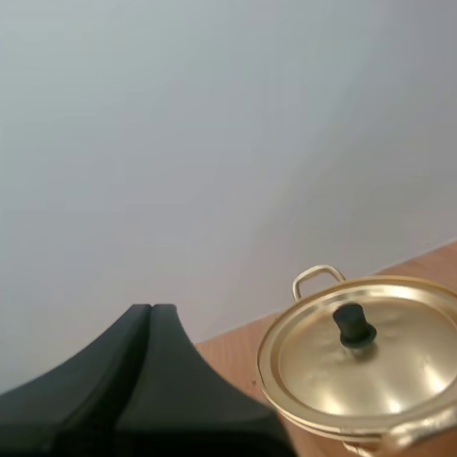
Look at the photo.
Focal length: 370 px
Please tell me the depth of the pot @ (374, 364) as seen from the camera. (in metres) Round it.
Approximately 0.26 metres.
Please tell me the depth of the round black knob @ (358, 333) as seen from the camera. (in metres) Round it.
Approximately 0.28 metres.
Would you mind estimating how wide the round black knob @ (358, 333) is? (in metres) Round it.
0.02 metres, roughly.
